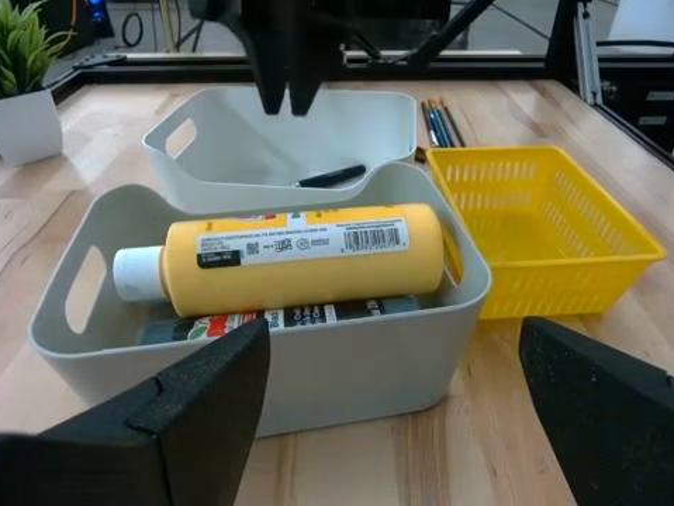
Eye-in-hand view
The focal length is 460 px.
Suppose the frame gets spun around a half turn. Would the yellow bottle @ [282, 260] then be to the right or left of the white cap @ [137, 261]?
left

Seen from the camera, does reaching the yellow bottle @ [282, 260] from its right put the hand between the white cap @ [137, 261] and the yellow bottle @ [282, 260]?
no

In the sentence 'the yellow bottle @ [282, 260] is ___ than the white cap @ [137, 261]', which word makes the sentence false, bigger or smaller?
smaller

